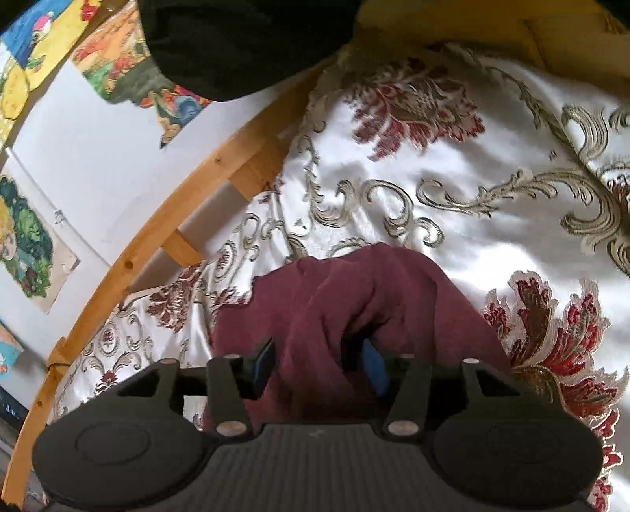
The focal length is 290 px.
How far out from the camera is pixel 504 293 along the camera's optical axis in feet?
0.491

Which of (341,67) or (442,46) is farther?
(341,67)

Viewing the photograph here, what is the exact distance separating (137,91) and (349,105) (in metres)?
0.449

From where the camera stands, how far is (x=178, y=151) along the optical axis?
502 millimetres

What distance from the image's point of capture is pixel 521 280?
140 millimetres

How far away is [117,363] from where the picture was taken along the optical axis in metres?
0.459

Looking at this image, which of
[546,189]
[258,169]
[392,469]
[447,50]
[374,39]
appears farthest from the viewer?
[258,169]

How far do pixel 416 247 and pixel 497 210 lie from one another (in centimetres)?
7.1

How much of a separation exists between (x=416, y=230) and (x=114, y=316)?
607 mm

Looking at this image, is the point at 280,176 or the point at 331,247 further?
the point at 280,176

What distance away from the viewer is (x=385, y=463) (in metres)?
0.048

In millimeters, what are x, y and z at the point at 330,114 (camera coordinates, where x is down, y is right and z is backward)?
(-207, 16, -341)

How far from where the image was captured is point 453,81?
24.6cm

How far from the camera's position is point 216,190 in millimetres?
508

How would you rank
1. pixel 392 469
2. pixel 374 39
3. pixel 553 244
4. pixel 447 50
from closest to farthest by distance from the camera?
pixel 392 469
pixel 553 244
pixel 447 50
pixel 374 39

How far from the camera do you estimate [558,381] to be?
104 millimetres

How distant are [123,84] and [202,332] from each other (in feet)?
1.718

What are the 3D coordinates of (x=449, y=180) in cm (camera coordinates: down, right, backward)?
(-8.1, 11.3, -22.5)

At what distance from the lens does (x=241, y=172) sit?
49.1 cm

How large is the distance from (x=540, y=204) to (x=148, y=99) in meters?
0.646

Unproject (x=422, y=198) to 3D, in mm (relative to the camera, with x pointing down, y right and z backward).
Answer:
(-65, 89, -234)

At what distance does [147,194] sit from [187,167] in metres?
0.107

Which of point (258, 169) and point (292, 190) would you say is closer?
point (292, 190)
